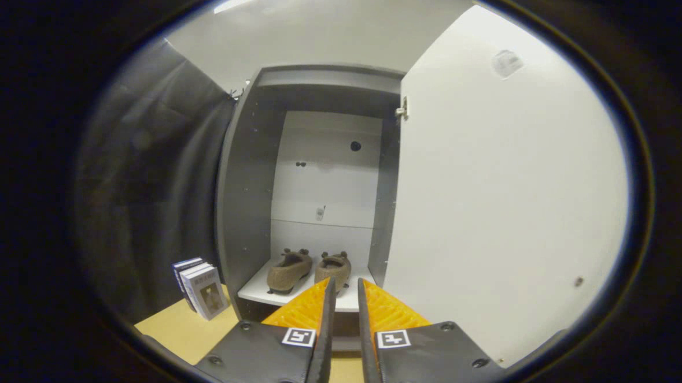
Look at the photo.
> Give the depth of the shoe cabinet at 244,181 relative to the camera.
Approximately 40.9 cm
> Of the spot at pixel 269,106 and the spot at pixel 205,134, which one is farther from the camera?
The spot at pixel 205,134
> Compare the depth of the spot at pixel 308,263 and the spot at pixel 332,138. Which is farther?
The spot at pixel 332,138
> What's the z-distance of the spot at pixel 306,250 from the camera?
Approximately 60.0 cm
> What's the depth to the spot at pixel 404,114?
Approximately 35.7 cm
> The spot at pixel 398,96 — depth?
Approximately 40.9 cm
